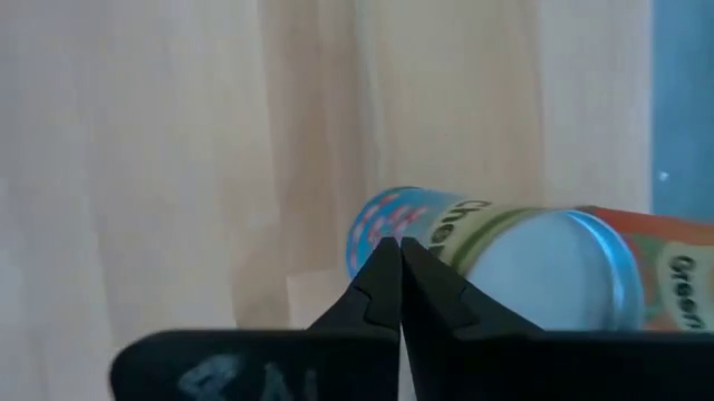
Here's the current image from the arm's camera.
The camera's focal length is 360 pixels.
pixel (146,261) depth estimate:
290 millimetres.
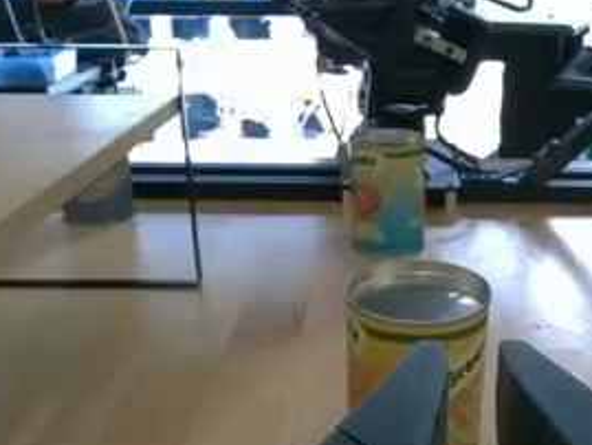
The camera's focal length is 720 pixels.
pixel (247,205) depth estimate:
760 millimetres.
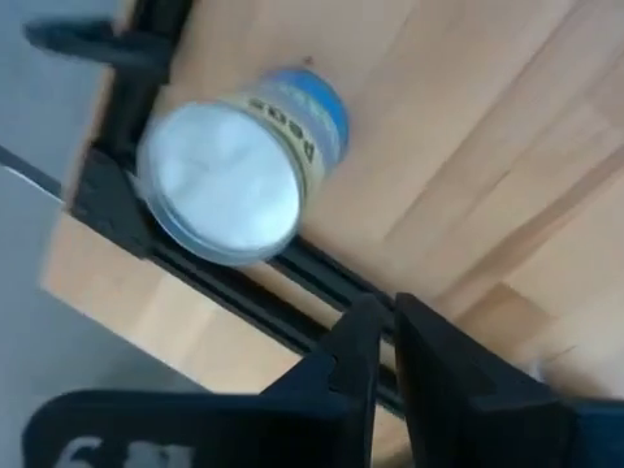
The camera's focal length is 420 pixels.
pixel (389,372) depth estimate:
314 millimetres.
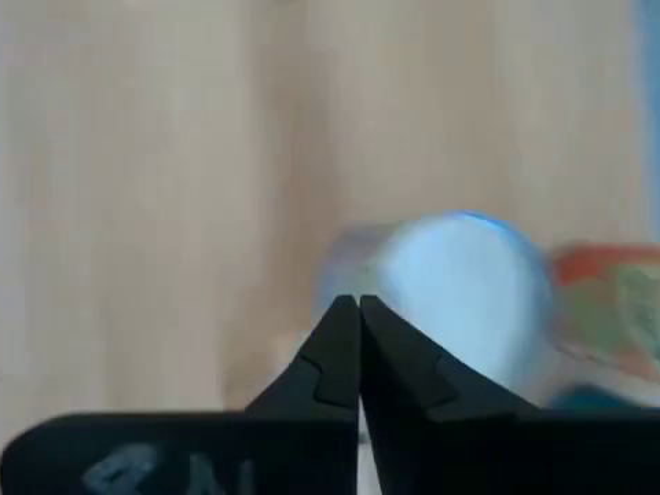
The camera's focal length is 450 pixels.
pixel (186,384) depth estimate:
369 millimetres.
